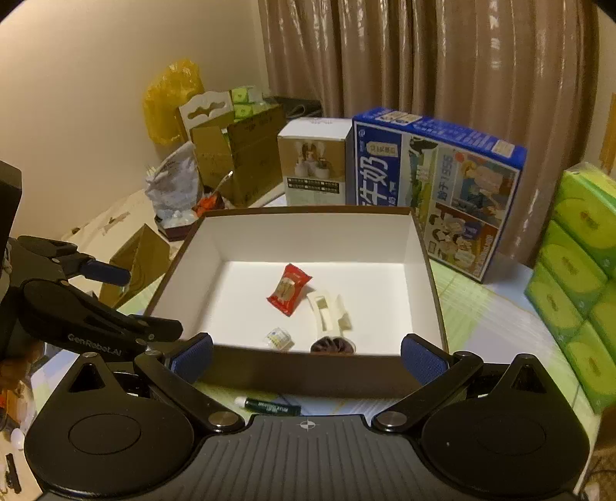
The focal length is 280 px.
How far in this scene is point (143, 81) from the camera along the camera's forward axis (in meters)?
1.17

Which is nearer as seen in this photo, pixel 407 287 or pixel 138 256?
pixel 407 287

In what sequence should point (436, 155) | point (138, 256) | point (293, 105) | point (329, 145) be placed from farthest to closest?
point (293, 105), point (138, 256), point (329, 145), point (436, 155)

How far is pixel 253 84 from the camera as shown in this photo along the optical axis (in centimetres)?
167.3

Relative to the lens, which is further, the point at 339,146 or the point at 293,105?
the point at 293,105

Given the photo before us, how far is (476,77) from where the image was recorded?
2.930 feet

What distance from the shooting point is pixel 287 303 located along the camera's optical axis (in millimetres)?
435

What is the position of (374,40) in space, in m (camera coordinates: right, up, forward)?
(0.331, 1.106, 1.061)

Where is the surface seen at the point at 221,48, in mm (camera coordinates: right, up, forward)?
(-536, 1364, 1365)

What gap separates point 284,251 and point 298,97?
1.59 meters

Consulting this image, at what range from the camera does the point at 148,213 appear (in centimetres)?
128.9

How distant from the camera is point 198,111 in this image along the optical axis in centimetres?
126.4

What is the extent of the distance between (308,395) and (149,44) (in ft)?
5.90

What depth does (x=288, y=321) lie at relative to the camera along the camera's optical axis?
0.43 m

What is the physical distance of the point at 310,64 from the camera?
1.40 m

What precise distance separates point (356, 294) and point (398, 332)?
93 millimetres

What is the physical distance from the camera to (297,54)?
4.657 feet

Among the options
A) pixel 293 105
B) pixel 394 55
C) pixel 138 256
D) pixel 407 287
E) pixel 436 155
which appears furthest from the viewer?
pixel 293 105

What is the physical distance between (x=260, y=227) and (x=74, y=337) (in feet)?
1.21

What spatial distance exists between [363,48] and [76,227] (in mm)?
1856

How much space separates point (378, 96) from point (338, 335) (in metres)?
1.37

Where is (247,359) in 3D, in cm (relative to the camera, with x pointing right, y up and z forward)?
(-6.1, -9.5, 27.9)

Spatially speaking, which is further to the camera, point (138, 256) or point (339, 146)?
point (138, 256)
